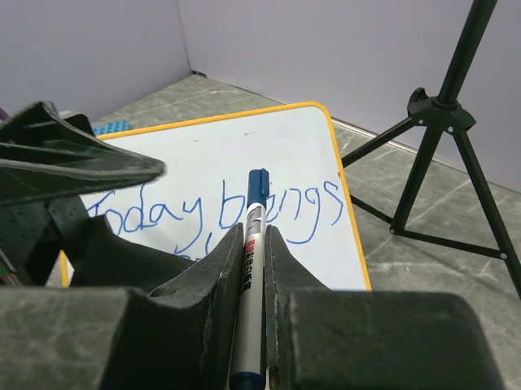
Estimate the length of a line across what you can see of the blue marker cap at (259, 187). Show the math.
Actual size ≈ 1.2 cm
Opposite edges: (248, 187), (268, 188)
Size in pixels = √((268 − 248)² + (188 − 187)²) = 20 px
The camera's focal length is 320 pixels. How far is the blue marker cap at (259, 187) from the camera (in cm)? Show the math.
Distance = focal length × actual size / size in pixels = 320 × 1.2 / 20 = 19.2 cm
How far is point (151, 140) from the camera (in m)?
0.40
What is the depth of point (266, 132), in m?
0.41
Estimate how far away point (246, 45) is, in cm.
80.9
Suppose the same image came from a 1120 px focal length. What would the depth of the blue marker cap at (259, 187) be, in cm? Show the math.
Distance = focal length × actual size / size in pixels = 1120 × 1.2 / 20 = 67.2 cm
